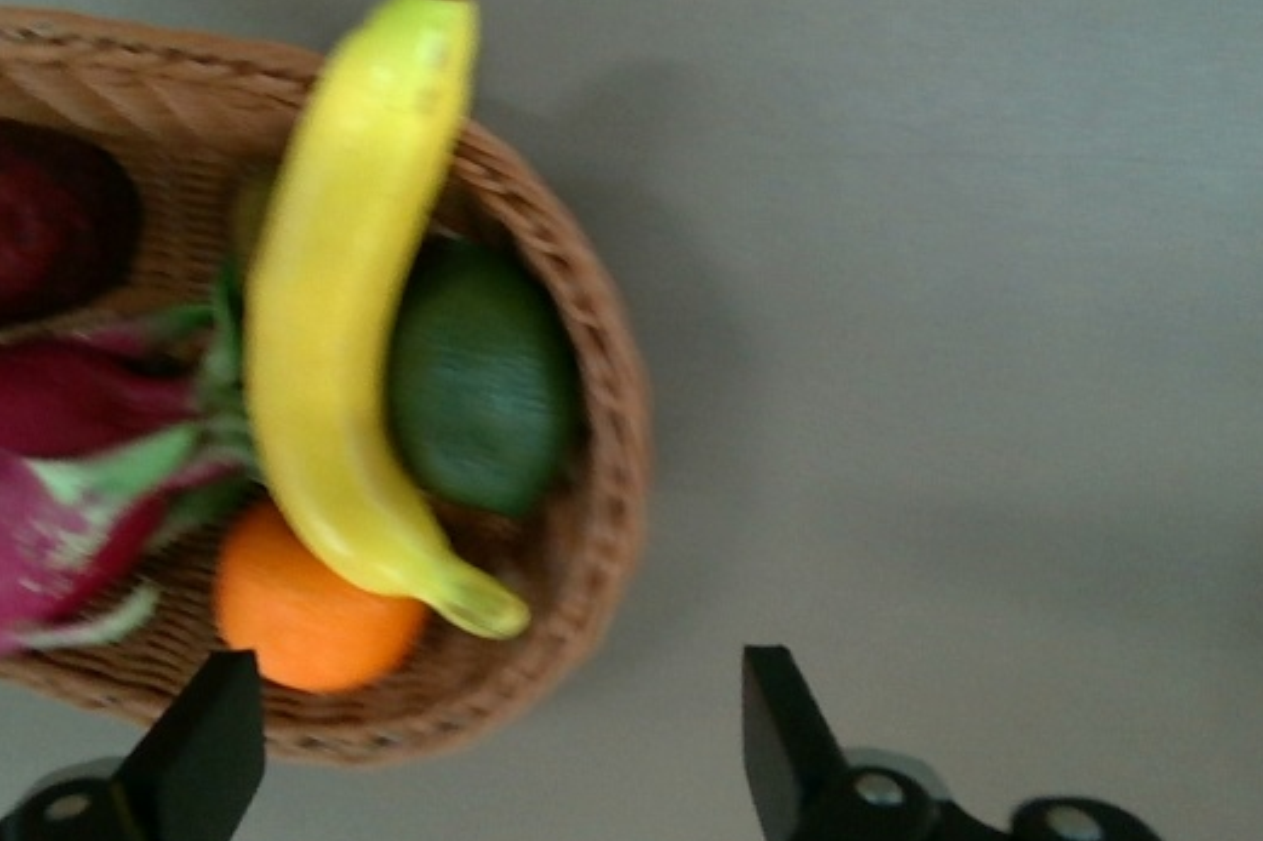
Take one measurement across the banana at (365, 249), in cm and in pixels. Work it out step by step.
Actual size ~ 17.1 cm
Opposite edges: (348, 35), (395, 597)
Apparent size = sqrt((395 - 348)**2 + (597 - 35)**2) = 564 px
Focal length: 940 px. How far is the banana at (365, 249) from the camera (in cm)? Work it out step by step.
Distance from the camera = focal length * actual size / apparent size = 940 * 17.1 / 564 = 28.5 cm
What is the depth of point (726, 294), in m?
0.34
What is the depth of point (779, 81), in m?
0.33
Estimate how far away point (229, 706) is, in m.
0.14
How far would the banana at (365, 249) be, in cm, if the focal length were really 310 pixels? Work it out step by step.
Distance from the camera = focal length * actual size / apparent size = 310 * 17.1 / 564 = 9.4 cm
